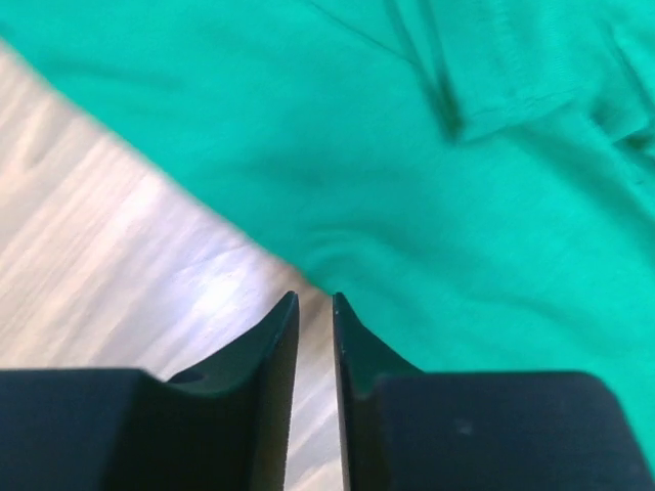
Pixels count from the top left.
From the camera, how far is the spot at column 619, row 271?
15.5 centimetres

Find the depth of the spot at column 575, row 318.
15.9 centimetres

From the camera, how far is the green t-shirt at pixel column 461, row 153? Not visible? Then just say "not visible".
14.6 centimetres

